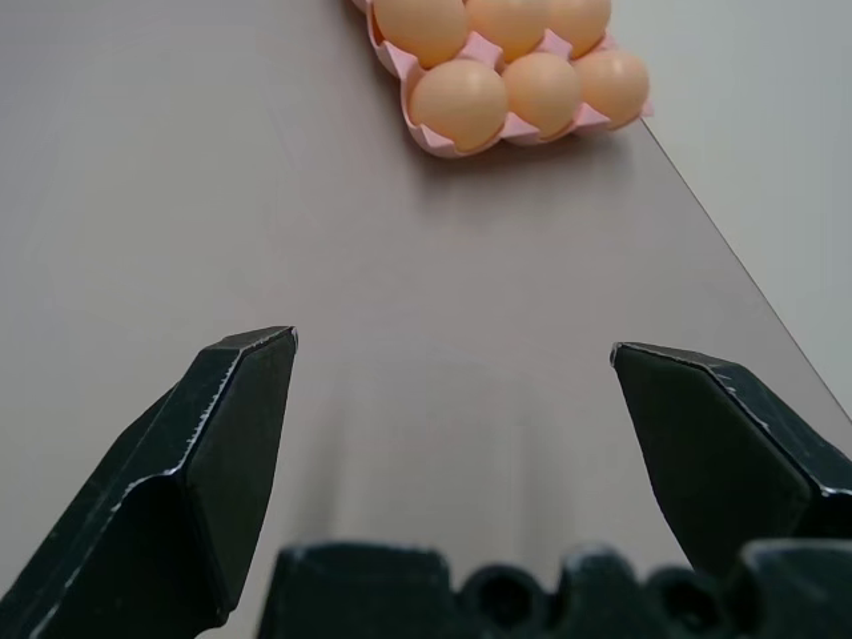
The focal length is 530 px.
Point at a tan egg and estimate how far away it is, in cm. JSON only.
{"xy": [542, 85], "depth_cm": 24.6}
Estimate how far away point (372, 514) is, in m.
0.18
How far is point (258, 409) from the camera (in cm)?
8.0
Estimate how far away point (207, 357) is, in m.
0.07
